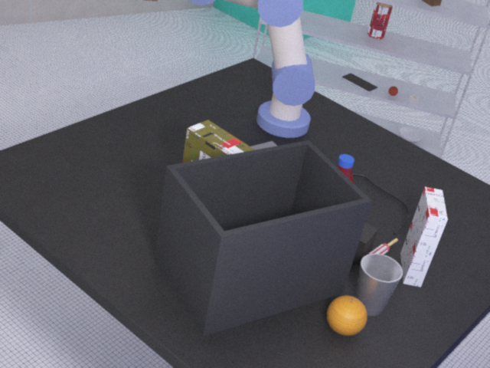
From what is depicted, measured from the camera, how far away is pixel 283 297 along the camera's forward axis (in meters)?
1.358

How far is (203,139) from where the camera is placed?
4.805 feet

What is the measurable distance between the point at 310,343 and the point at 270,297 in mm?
105

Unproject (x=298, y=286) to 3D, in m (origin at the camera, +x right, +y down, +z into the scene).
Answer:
(0.095, 0.182, 1.360)

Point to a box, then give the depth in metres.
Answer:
[423,236], 1.431 metres

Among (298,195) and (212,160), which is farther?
(298,195)

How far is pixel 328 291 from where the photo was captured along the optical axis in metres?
1.421

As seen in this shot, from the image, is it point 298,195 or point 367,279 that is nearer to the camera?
point 367,279

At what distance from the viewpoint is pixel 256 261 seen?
1258 mm

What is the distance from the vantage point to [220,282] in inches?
48.85

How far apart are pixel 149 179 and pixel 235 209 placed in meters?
0.279

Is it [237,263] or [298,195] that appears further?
[298,195]

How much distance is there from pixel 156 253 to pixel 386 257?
0.425m

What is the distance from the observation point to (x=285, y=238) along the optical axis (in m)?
1.260

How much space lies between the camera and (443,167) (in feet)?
6.188

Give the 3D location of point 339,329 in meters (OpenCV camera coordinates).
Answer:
(0.164, 0.252, 1.328)

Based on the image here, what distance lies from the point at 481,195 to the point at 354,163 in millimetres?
306

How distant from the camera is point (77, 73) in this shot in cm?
329.8
